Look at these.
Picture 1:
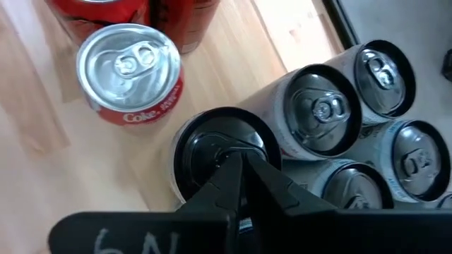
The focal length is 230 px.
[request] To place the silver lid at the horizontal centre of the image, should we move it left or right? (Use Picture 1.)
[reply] right
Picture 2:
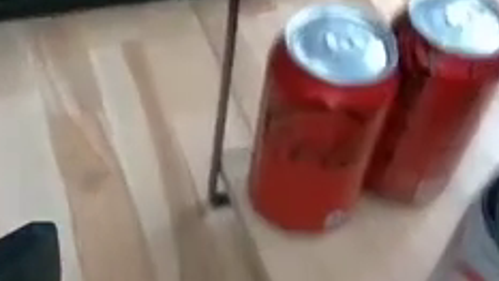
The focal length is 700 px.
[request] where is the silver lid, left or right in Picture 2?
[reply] right
